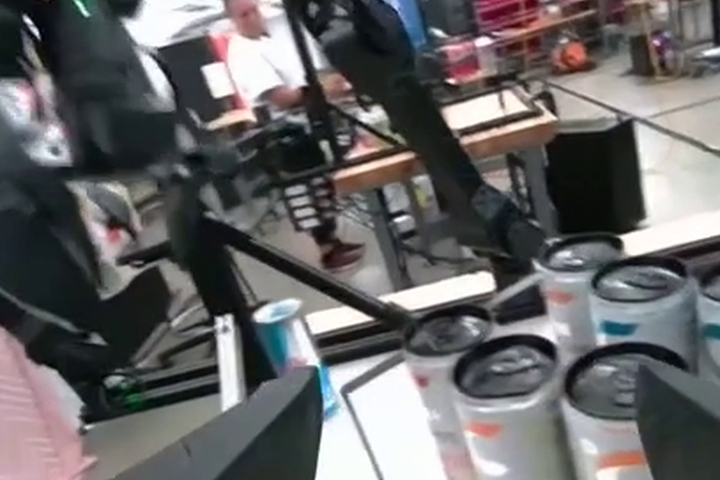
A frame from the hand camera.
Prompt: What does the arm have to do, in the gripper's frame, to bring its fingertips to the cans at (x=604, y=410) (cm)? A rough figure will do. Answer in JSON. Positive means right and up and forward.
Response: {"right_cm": 6, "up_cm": -7, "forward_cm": 10}

